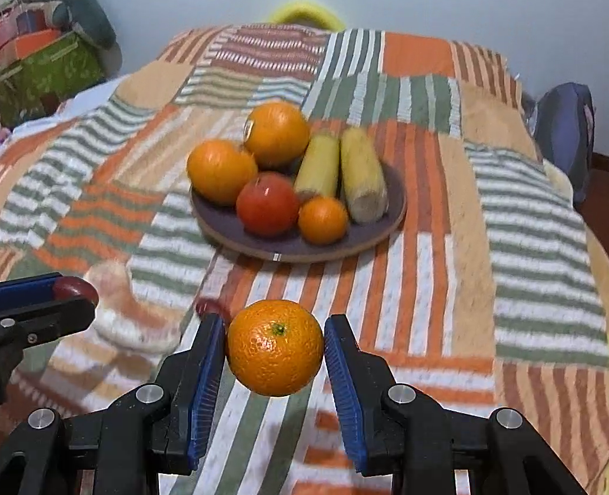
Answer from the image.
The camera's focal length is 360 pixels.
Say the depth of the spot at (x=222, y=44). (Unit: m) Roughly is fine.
~0.56 metres.
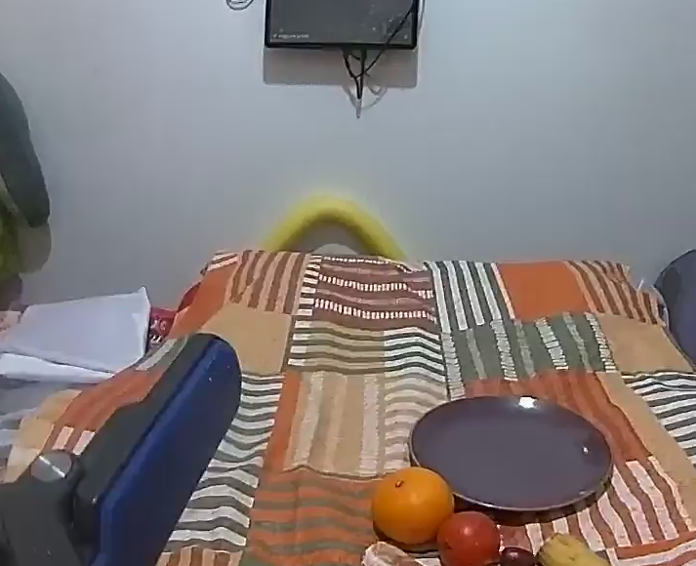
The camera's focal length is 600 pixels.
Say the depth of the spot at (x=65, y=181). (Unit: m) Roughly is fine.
~1.67 metres.
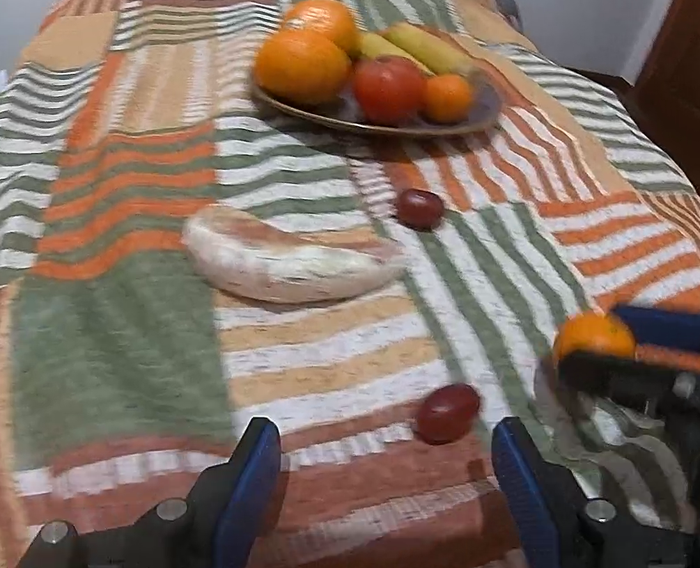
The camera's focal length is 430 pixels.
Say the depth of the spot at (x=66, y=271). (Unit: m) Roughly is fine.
~0.19 metres.
